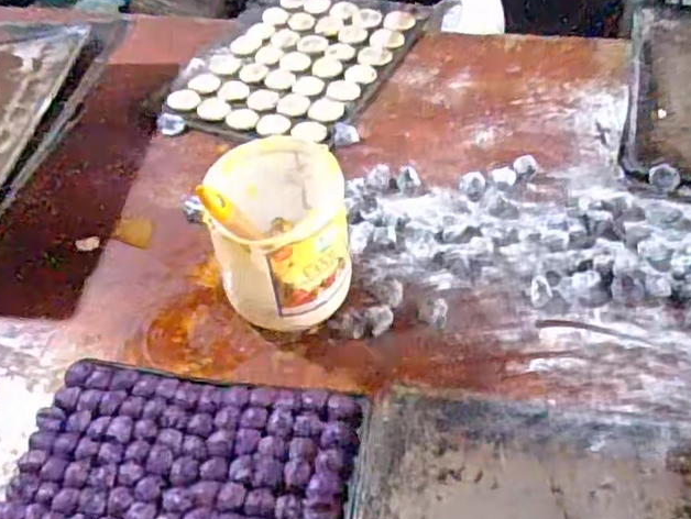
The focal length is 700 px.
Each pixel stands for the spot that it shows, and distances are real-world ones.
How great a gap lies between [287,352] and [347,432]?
0.125 meters

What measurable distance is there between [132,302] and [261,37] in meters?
0.583

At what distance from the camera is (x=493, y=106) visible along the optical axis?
1.094 m

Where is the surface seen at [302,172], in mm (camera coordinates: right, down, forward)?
(-49, -99, 784)

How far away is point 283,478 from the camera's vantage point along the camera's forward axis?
656mm

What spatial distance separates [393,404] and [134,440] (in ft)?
0.846

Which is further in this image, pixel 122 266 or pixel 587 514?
pixel 122 266

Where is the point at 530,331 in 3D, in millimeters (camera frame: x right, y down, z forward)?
(202, 78, 771)

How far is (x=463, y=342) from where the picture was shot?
2.539 ft

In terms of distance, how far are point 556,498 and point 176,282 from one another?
49.6cm

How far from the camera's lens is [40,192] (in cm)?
89.2

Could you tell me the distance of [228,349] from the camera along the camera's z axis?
780mm

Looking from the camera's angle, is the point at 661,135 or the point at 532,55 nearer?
the point at 661,135

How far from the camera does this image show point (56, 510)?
647 millimetres

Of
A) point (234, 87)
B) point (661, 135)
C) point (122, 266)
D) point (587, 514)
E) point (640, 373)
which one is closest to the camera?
point (587, 514)

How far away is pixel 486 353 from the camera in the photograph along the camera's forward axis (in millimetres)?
771

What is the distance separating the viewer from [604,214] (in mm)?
859

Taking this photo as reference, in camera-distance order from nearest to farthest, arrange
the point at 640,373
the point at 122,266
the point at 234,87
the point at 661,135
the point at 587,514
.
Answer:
the point at 587,514 → the point at 640,373 → the point at 122,266 → the point at 661,135 → the point at 234,87

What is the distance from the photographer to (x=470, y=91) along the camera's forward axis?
43.83 inches

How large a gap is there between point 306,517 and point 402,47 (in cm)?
79.6

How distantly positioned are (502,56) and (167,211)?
0.610 m

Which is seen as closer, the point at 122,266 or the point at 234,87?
the point at 122,266

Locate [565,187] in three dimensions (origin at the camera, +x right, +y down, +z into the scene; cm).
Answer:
(29.1, -9.6, 93.4)
